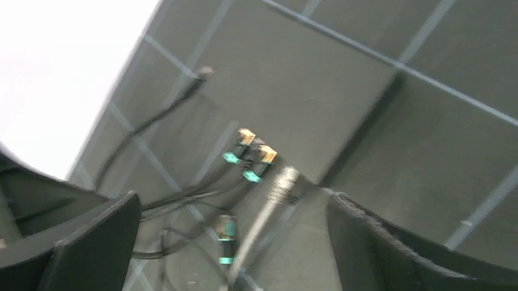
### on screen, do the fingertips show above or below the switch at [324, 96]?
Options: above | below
below

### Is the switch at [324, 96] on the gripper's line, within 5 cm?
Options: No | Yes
No

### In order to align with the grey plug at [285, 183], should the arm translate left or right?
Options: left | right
right

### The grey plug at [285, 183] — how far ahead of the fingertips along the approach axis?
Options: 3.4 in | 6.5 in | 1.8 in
3.4 in

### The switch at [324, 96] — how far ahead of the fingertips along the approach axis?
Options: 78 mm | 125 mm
125 mm

